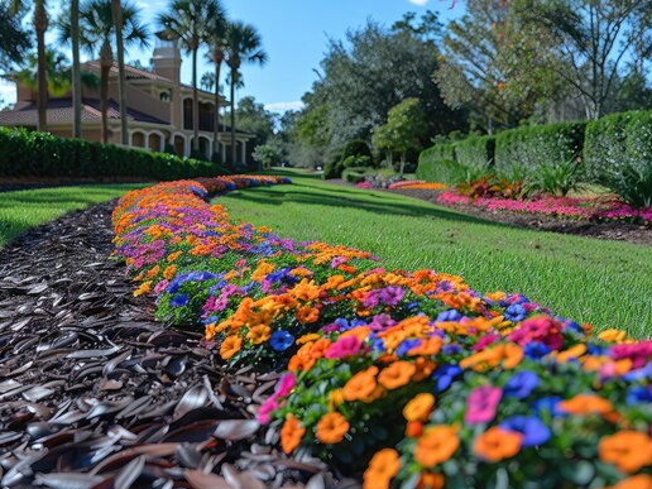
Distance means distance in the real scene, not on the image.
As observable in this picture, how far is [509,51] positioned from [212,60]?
22.8 meters

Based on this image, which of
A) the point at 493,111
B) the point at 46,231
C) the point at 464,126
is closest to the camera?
the point at 46,231

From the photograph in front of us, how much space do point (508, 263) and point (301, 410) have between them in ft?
12.4

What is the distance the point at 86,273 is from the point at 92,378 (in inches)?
72.9

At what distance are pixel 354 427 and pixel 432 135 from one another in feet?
119

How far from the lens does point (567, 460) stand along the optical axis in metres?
1.10

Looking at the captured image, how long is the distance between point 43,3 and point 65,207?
16206 millimetres

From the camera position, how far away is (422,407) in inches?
50.0

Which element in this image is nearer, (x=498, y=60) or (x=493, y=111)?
(x=498, y=60)

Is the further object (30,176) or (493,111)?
(493,111)

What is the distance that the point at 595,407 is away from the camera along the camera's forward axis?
3.40 feet

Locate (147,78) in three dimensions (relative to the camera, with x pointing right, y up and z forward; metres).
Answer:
(-11.15, 10.32, 36.56)

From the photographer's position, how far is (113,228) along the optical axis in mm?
6551

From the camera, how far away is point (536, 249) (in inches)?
252

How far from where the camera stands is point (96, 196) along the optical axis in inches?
415

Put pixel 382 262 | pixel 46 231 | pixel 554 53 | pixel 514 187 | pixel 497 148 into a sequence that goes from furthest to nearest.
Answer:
pixel 554 53
pixel 497 148
pixel 514 187
pixel 46 231
pixel 382 262

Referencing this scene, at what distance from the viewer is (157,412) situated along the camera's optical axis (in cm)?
204

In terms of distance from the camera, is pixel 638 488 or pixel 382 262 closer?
pixel 638 488

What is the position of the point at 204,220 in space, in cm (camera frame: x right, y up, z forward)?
(-108, 21, 522)

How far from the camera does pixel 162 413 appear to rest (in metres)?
2.05

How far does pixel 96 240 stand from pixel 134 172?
1459cm

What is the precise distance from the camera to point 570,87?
22.7 meters

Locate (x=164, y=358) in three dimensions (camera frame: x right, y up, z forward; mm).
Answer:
(-682, -481, 2485)
